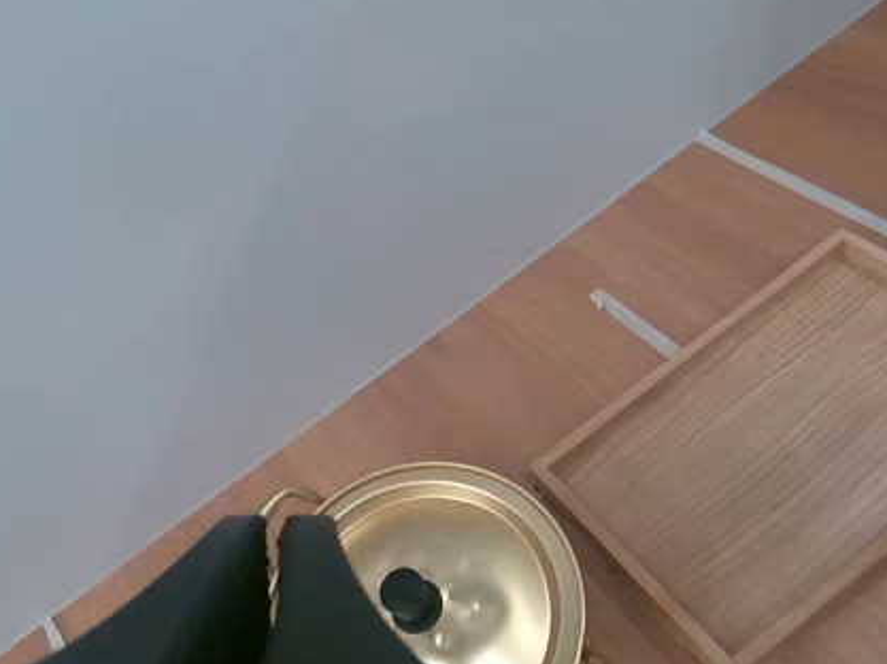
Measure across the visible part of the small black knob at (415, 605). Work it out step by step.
Physical size ≈ 3.3 cm
Edge pixels: (387, 576), (433, 623)
Size in the image = √((433 - 387)² + (623 - 576)²) = 66 px
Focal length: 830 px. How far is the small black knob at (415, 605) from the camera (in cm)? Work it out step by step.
Distance from the camera = focal length × physical size / size in the image = 830 × 3.3 / 66 = 41.5 cm
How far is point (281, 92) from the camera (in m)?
0.438
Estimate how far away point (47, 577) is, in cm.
56.2
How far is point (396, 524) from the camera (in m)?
0.460
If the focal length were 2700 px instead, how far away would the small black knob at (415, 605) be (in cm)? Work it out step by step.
Distance from the camera = focal length × physical size / size in the image = 2700 × 3.3 / 66 = 135.0 cm
